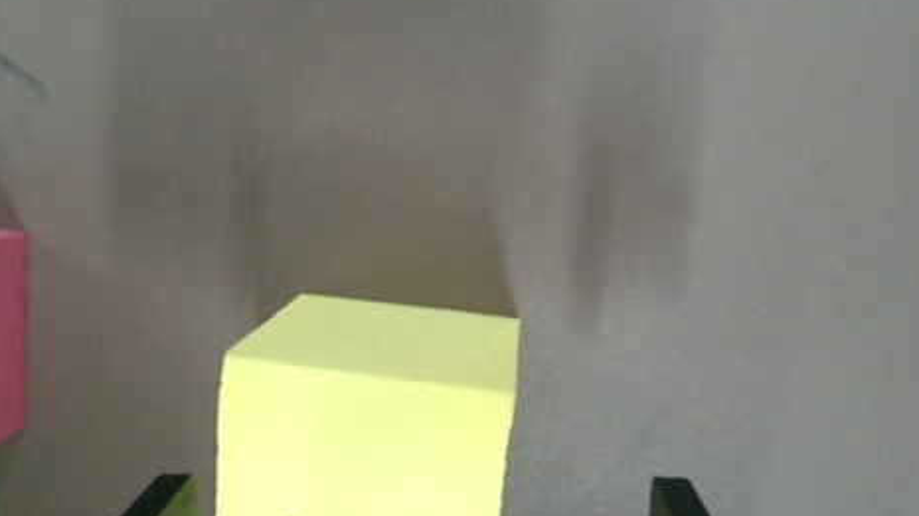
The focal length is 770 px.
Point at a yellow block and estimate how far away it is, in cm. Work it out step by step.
Pixel: (368, 412)
Edge pixels: (219, 456), (500, 487)
Span in the image = √((500 − 219)² + (487 − 456)²) = 283 px
Actual span ≈ 5.8 cm
Distance = focal length × actual span ÷ span in the image = 770 × 5.8 ÷ 283 = 15.8 cm
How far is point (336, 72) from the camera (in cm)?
20.7
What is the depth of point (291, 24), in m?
0.21
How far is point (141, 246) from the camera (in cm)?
21.8
